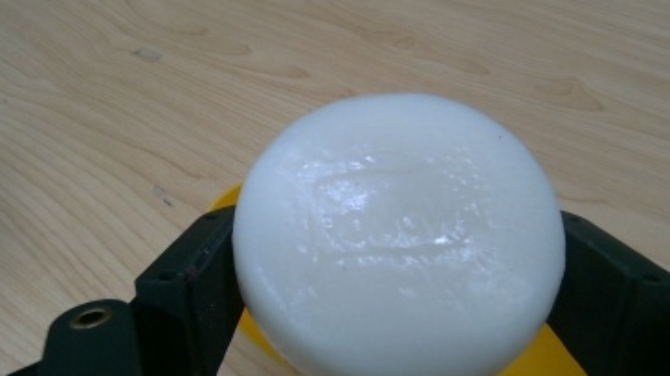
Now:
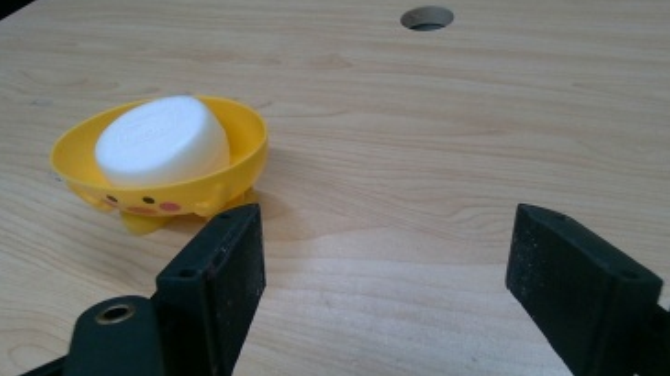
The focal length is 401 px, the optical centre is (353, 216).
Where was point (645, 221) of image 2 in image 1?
out of view
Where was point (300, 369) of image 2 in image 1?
out of view
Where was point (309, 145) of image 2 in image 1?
hidden
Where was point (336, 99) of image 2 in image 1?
[585, 172]
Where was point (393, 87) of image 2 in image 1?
out of view
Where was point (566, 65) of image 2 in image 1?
out of view
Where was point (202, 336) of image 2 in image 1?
on the gripper
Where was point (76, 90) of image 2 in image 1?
[192, 45]
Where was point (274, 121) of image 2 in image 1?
hidden
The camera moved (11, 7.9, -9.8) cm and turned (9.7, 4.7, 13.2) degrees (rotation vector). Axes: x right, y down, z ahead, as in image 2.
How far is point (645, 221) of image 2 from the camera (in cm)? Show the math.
In image 1: out of view, so can't triangulate
Depth by eye: about 21.0 cm
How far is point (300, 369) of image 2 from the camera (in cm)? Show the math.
In image 1: out of view, so can't triangulate
Depth by eye: about 18.4 cm
